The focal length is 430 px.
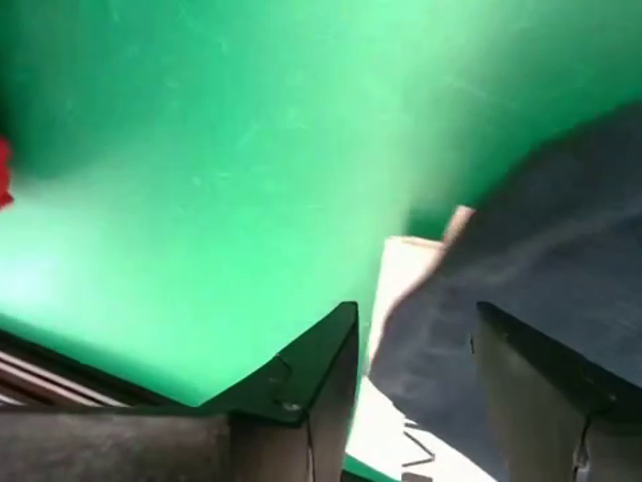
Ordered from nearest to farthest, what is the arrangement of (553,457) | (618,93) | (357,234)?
(553,457), (618,93), (357,234)

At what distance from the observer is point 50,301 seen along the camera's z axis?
339 millimetres

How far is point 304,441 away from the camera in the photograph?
56mm

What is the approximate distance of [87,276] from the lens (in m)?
0.31

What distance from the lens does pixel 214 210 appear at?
0.805ft

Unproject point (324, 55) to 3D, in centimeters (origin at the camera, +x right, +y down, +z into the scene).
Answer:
(0.2, -8.0, 18.7)

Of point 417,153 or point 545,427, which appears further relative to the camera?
point 417,153

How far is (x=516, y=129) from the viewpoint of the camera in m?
0.17

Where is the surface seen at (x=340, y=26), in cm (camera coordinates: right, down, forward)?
(0.8, -8.9, 18.0)

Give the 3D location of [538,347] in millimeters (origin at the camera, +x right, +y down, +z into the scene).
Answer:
(39, 19, 74)

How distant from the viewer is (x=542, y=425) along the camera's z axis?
0.212ft

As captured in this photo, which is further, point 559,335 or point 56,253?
point 56,253

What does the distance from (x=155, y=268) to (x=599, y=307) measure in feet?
0.81

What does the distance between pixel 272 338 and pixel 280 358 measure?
0.662 ft

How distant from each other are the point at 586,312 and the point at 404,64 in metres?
0.13

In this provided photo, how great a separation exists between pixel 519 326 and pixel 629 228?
0.10 meters

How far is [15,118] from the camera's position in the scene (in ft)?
0.89

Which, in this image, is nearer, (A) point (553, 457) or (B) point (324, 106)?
(A) point (553, 457)

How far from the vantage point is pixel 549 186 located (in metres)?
0.16

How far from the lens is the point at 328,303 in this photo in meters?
0.24

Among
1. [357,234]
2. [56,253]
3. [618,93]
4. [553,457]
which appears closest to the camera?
[553,457]

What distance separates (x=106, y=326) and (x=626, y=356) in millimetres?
324

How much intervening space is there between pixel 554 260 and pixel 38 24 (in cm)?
27.6
